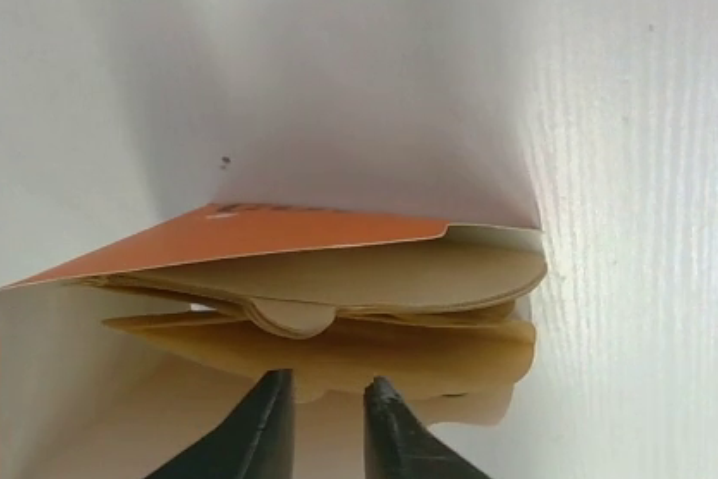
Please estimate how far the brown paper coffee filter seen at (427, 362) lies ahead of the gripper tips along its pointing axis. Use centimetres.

4.7 cm

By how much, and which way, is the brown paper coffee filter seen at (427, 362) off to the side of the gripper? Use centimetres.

right by 3.4 cm

